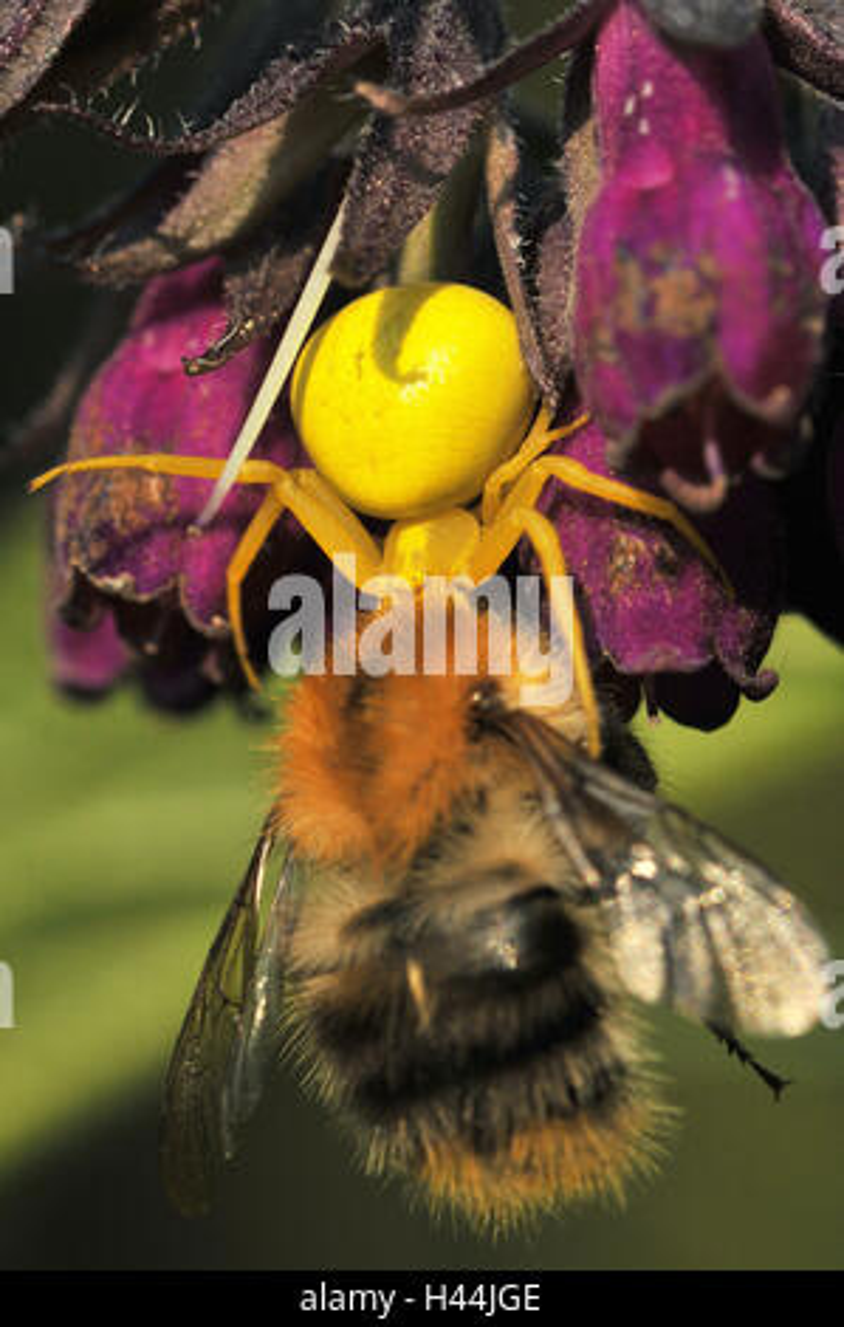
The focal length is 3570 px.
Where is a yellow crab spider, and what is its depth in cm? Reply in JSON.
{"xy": [416, 455], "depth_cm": 7.1}
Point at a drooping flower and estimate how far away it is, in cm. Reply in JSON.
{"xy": [156, 512], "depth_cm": 7.5}
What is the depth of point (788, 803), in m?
0.093
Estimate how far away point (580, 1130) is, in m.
0.072
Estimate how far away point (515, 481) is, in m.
0.071
